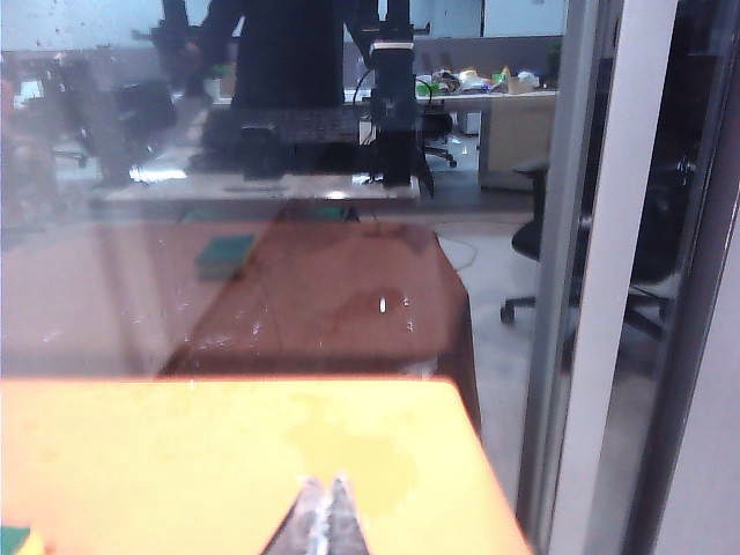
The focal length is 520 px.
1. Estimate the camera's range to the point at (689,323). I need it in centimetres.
That's 48.6 centimetres.
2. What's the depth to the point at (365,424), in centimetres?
It's about 45.3 centimetres away.
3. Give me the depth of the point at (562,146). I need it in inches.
Around 19.6 inches.
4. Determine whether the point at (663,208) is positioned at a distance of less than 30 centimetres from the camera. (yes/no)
no
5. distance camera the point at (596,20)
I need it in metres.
Maybe 0.463 metres.
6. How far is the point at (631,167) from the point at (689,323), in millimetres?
Close to 183 millimetres.
